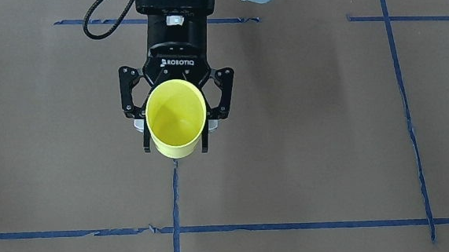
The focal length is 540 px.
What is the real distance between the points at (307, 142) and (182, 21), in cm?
34.6
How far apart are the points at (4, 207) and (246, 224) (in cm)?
37.6
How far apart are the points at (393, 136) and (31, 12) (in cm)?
68.6
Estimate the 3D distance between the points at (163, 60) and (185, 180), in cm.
25.5
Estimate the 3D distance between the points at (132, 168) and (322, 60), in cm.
39.2
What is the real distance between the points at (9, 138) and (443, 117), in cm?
73.1
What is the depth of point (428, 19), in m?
1.02
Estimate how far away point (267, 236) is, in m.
0.84
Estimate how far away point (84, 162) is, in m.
0.88
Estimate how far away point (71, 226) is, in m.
0.83
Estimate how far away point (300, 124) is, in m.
0.92
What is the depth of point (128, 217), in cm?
83.9
